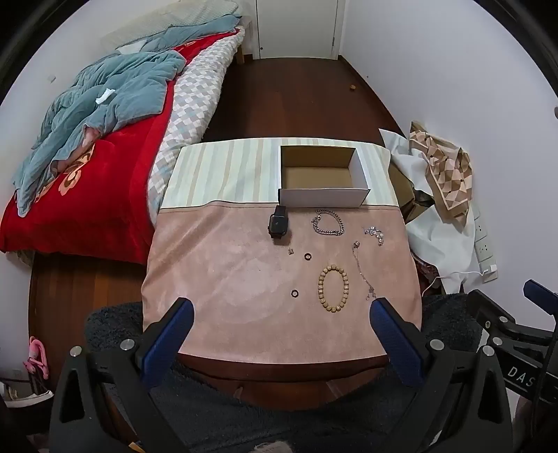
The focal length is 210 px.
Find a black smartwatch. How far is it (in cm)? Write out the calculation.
Pixel: (278, 223)
Opposite edges: (275, 238), (282, 205)
Span in pixels = √((282 - 275)² + (238 - 205)²) = 34 px
True span ≈ 6.6 cm
Depth = focal length × true span / span in pixels = 210 × 6.6 / 34 = 40.8 cm
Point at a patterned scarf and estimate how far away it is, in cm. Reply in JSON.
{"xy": [446, 174], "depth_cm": 67.6}
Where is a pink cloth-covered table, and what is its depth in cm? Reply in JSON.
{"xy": [223, 279], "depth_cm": 39.2}
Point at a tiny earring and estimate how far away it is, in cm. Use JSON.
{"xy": [291, 250], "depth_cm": 41.2}
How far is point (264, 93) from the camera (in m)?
1.375
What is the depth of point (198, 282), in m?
0.389
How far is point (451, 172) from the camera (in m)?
0.649
